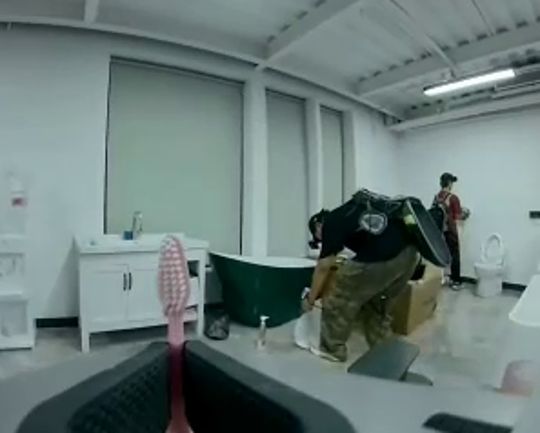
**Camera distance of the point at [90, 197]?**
6.4 feet

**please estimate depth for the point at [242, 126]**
10.3 feet

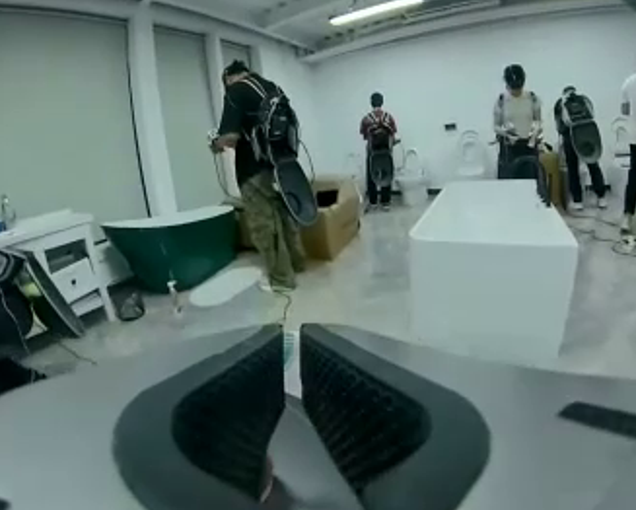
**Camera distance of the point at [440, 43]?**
11.4 feet

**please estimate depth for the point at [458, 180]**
13.4 feet

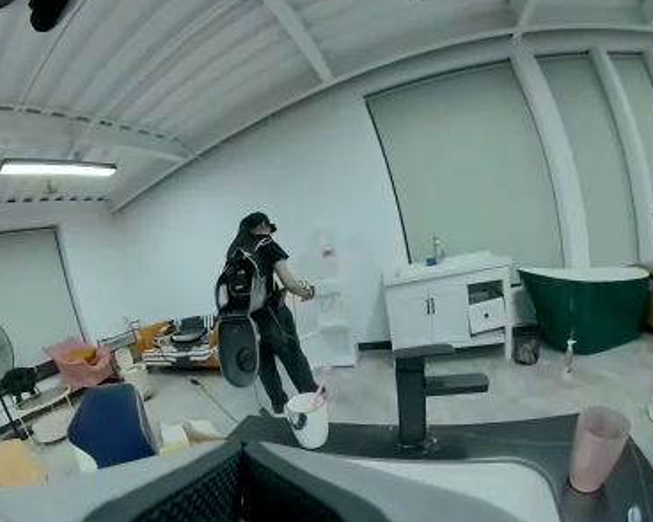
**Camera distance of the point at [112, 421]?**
2.1 feet

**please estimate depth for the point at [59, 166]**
5.2 feet

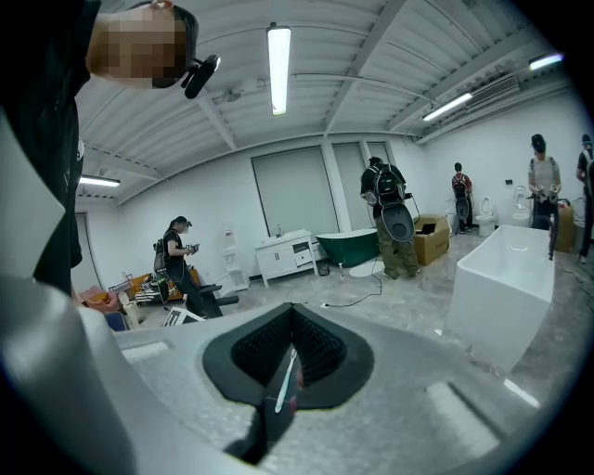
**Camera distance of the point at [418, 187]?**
9.8 feet

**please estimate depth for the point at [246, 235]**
9.1 feet

